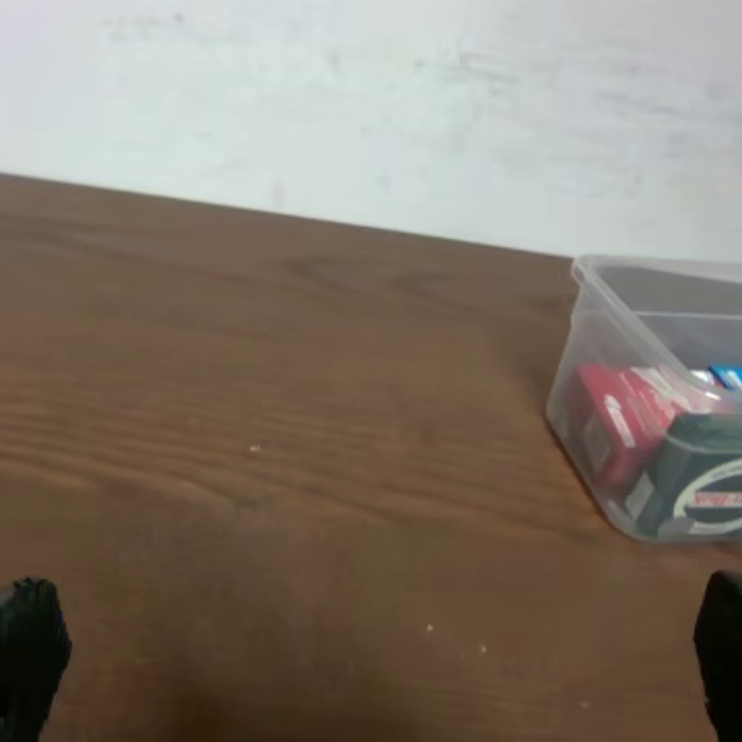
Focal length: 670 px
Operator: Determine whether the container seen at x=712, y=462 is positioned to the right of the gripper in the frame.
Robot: Yes
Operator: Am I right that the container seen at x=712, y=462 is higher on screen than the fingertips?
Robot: Yes
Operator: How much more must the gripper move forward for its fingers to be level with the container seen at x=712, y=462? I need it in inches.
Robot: 7.0
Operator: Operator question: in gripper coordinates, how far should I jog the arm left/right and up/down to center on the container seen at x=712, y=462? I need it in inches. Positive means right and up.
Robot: [6.0, -3.7]
